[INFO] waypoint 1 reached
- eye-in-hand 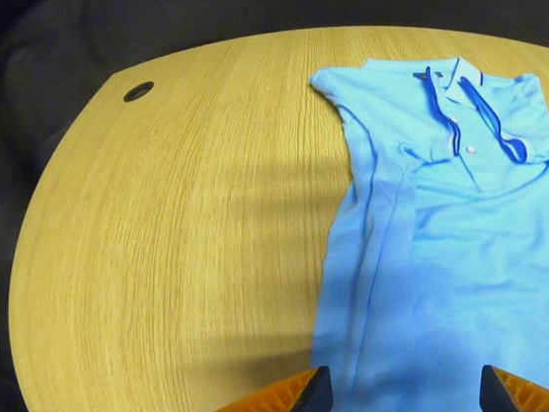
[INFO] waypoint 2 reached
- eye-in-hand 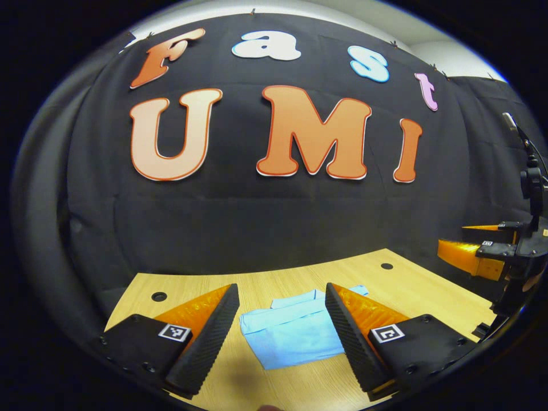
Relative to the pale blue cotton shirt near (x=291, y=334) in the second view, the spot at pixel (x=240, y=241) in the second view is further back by 233 mm.
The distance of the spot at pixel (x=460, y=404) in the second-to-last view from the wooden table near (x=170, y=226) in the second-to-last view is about 302 mm.
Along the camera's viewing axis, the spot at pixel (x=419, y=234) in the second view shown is 702 mm out.
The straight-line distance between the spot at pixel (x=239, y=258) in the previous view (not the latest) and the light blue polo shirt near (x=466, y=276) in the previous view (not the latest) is 186 mm.
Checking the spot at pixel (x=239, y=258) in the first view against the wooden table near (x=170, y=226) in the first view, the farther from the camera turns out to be the wooden table near (x=170, y=226) in the first view.
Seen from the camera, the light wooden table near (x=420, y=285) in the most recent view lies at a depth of 429 mm.
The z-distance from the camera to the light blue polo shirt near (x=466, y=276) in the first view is 202 mm.
